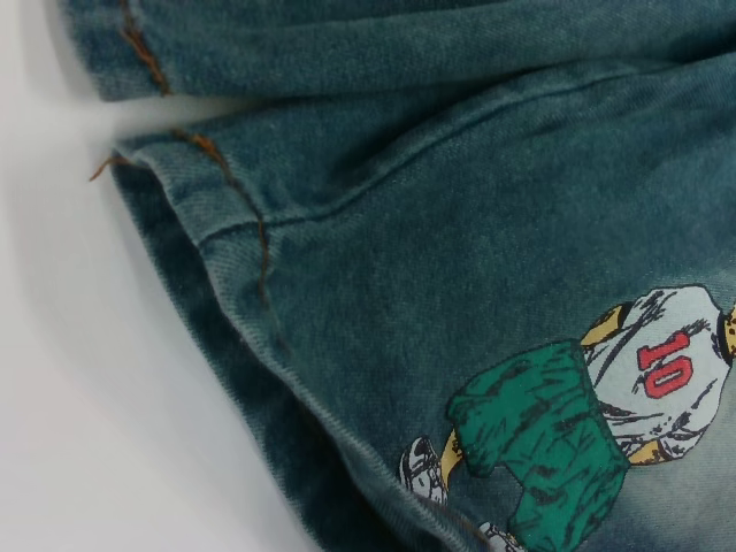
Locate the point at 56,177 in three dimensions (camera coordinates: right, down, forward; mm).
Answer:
(-63, -21, 147)

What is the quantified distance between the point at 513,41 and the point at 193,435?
0.411ft

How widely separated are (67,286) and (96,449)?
1.33 inches

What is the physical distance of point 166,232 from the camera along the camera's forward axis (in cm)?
15.2

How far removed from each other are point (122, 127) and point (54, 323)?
0.044 metres

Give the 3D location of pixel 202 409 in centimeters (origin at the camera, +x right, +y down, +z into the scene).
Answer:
(-3.5, 2.9, 15.7)

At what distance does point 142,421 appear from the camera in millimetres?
149

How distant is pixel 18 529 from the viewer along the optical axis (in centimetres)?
13.5

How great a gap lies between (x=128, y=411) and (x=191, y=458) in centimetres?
1.7

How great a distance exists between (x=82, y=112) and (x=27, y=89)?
0.037ft

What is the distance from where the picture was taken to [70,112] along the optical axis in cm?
14.9

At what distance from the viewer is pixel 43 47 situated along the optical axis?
147mm

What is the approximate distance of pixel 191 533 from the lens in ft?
0.496

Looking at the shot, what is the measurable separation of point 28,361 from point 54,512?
3.0cm

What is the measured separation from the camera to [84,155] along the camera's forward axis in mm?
149

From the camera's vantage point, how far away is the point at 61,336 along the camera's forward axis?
143 millimetres

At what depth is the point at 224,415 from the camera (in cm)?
15.9

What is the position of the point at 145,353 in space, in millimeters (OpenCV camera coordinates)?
(-46, 16, 152)
